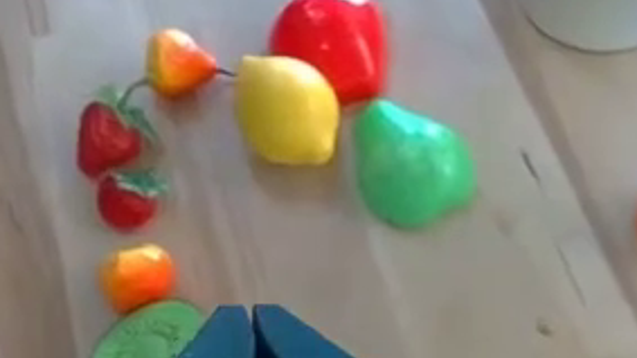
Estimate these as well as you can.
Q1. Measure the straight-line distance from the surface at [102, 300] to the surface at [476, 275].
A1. The distance of the surface at [102, 300] from the surface at [476, 275] is about 6.2in.

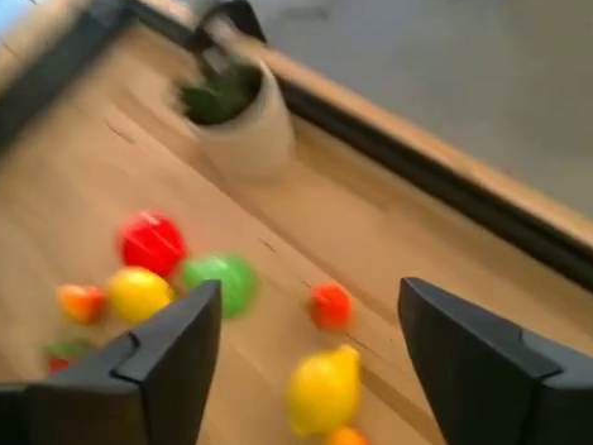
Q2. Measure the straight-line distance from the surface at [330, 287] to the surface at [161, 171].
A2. The distance of the surface at [330, 287] from the surface at [161, 171] is about 7.9in.

